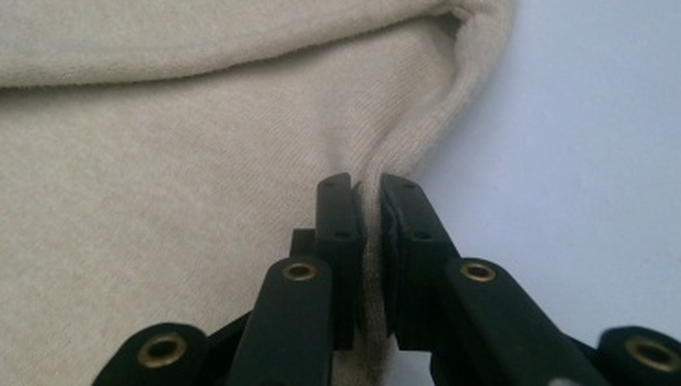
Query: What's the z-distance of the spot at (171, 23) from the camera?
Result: 0.167 m.
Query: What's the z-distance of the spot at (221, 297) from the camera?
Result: 0.093 m.
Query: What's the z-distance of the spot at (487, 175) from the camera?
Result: 0.147 m.
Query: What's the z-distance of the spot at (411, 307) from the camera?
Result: 0.077 m.
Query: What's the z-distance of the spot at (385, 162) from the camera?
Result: 0.111 m.
